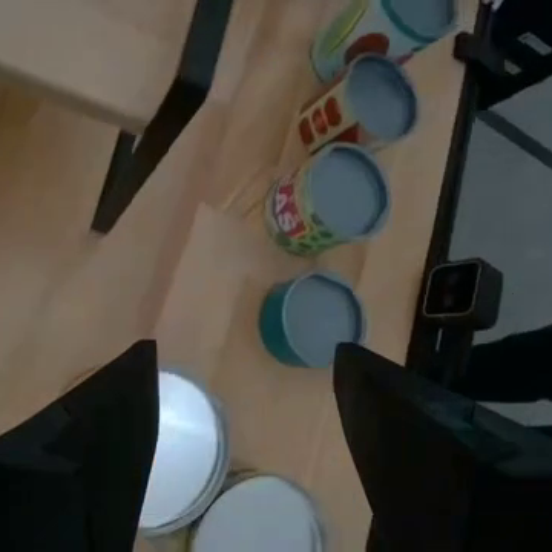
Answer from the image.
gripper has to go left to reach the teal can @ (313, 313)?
Nope
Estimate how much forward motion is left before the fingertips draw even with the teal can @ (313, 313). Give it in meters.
0.207
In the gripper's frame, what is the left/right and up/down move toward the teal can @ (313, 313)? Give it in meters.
right 0.059, down 0.078
